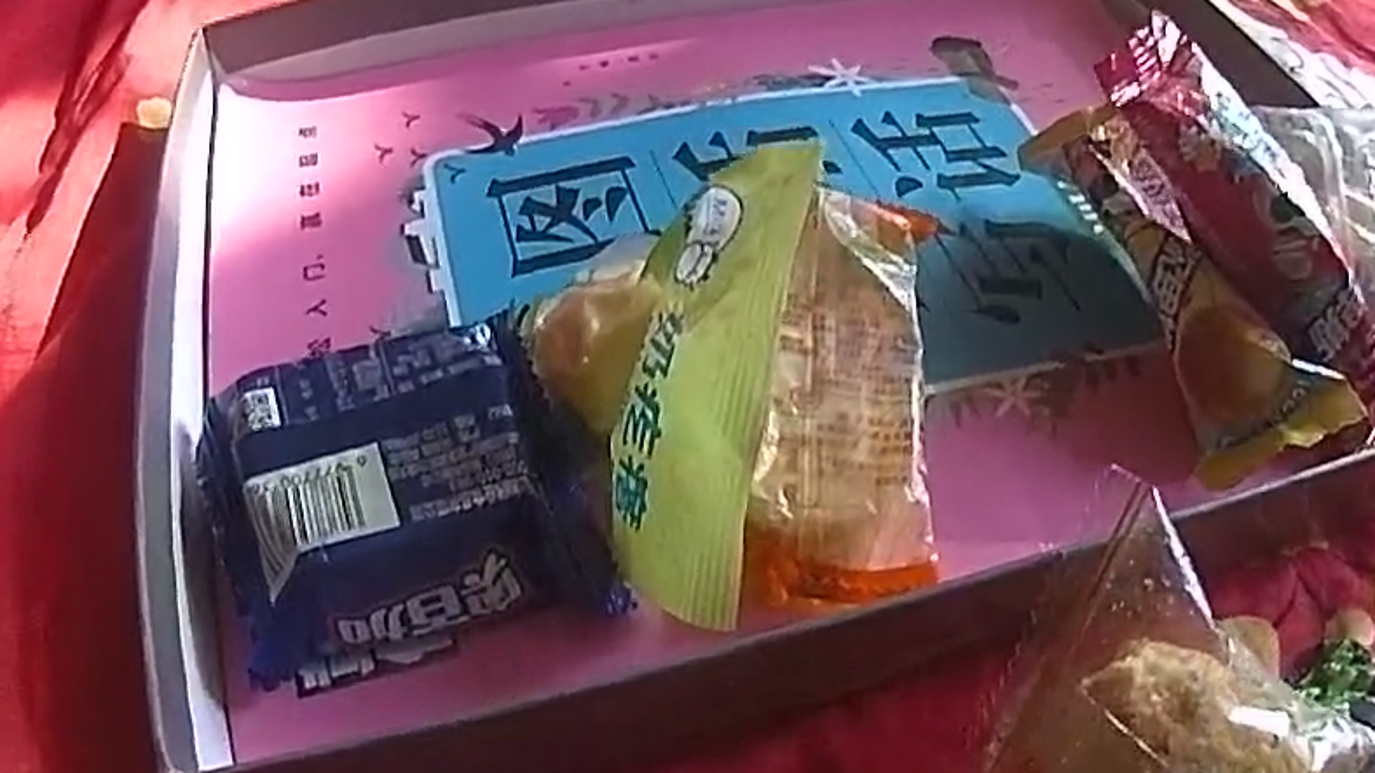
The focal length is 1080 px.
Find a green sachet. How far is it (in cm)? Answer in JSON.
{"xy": [698, 395], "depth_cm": 16.9}
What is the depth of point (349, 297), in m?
0.23
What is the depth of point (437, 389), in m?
0.19
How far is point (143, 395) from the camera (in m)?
0.17
